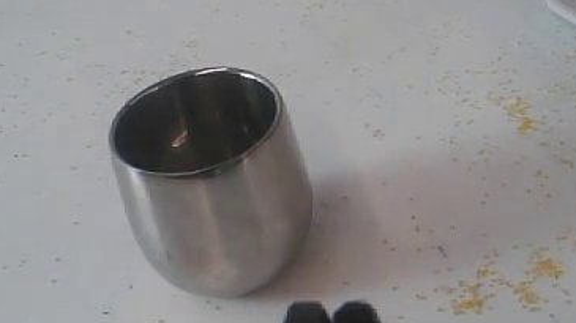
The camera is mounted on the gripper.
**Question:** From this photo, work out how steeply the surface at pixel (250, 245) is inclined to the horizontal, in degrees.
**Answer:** 89

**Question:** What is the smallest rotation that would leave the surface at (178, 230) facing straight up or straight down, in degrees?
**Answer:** 87

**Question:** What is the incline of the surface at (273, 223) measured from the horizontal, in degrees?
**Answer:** 89

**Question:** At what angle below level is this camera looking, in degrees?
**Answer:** 39

